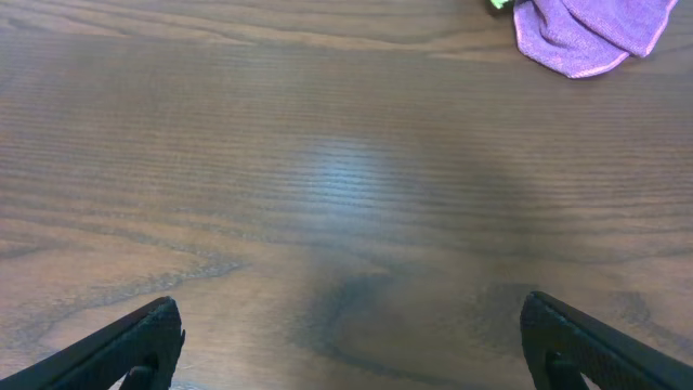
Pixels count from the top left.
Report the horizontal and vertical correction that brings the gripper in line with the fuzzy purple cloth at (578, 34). 18.1 cm right, 7.2 cm up
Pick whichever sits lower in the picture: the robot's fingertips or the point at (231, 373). the point at (231, 373)
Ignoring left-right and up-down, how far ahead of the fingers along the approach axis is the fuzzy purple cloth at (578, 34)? 22.6 cm
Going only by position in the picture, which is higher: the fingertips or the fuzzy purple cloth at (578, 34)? the fuzzy purple cloth at (578, 34)
